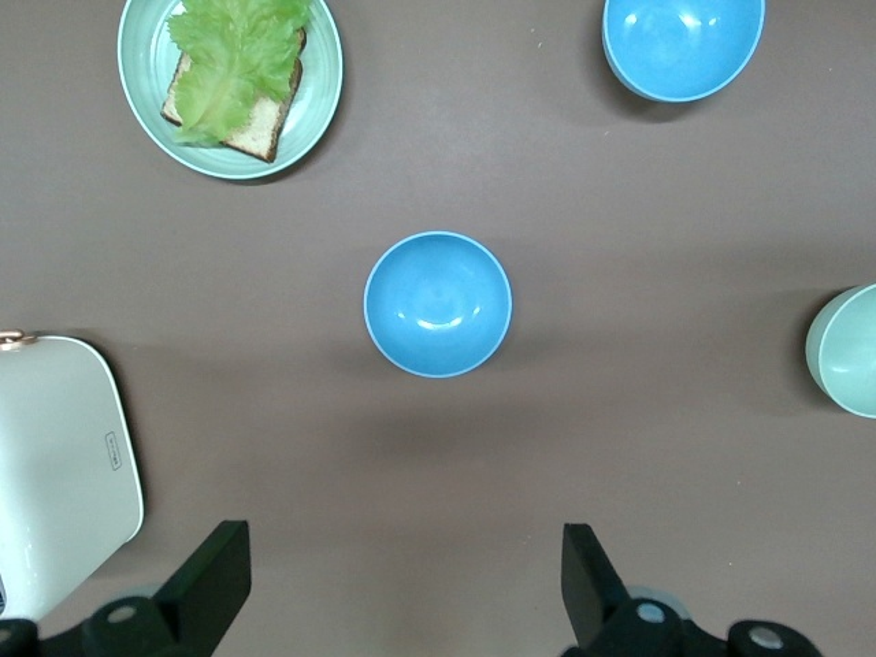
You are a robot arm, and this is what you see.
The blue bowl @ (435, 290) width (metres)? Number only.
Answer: 0.135
